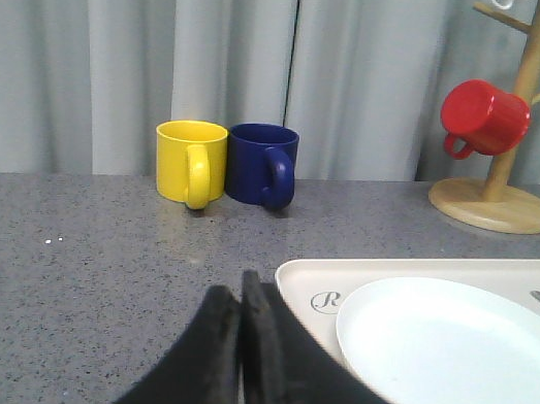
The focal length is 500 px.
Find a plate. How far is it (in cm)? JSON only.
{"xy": [455, 354], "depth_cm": 39.4}
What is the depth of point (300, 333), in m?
0.09
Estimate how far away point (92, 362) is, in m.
0.36
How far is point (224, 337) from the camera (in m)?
0.09
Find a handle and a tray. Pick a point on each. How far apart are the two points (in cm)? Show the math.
Handle: pixel (276, 195), depth: about 58.3 cm
Tray: pixel (315, 284), depth: about 47.2 cm
Difference in the image plane: about 9.0 cm
Depth difference = 58.3 - 47.2 = 11.1 cm
Straight-line distance = sqrt(difference in the image plane^2 + depth difference^2) = sqrt(9.0^2 + 11.1^2) = 14.3 cm
